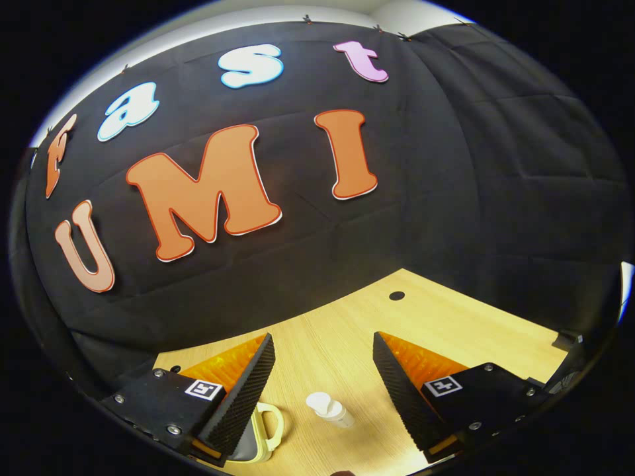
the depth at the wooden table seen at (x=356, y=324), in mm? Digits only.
577
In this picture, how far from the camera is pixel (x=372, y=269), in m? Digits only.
0.740
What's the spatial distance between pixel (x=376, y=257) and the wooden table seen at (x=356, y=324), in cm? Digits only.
28.1
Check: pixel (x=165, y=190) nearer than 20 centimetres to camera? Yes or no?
No.
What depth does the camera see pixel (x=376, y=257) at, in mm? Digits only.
730
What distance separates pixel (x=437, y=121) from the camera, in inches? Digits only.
23.1
